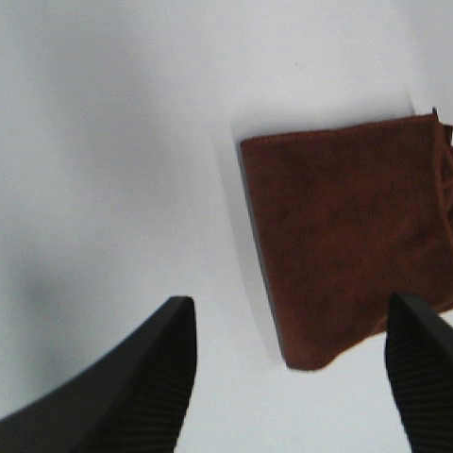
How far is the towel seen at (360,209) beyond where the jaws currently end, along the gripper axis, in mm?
187 mm
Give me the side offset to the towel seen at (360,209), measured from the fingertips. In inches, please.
right by 1.9 in
